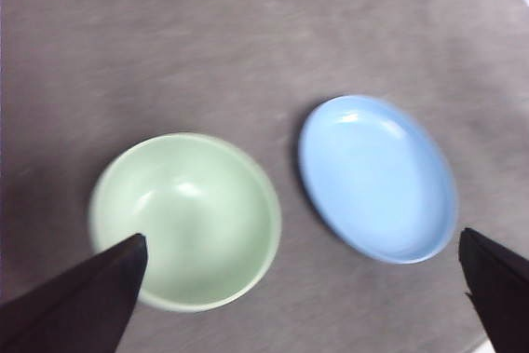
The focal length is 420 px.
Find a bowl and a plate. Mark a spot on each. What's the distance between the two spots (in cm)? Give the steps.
Bowl: at (186, 219), depth ~ 36.4 cm
Plate: at (377, 177), depth ~ 48.7 cm
Gap across the image ~ 18.7 cm
Depth gap = 48.7 - 36.4 = 12.3 cm
Total distance = sqrt(gap across the image**2 + depth gap**2) = sqrt(18.7**2 + 12.3**2) = 22.4 cm
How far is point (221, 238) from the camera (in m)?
0.36
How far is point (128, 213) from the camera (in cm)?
33.8
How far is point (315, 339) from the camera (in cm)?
37.1
